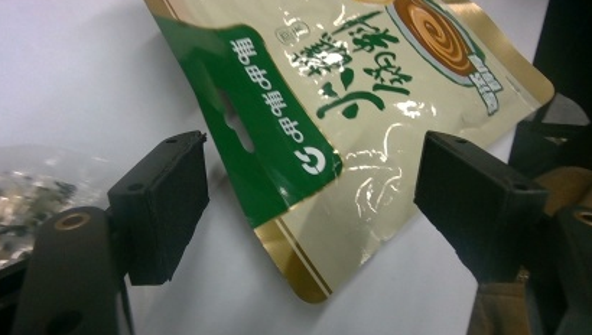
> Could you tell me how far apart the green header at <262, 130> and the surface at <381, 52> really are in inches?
approximately 2.8 inches
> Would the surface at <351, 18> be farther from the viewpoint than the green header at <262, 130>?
yes
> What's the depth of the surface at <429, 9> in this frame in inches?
approximately 6.5 inches
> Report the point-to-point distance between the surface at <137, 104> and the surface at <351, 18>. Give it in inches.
approximately 4.0 inches
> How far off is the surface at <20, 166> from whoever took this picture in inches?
approximately 3.5 inches
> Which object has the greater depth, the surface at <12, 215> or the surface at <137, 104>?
the surface at <137, 104>
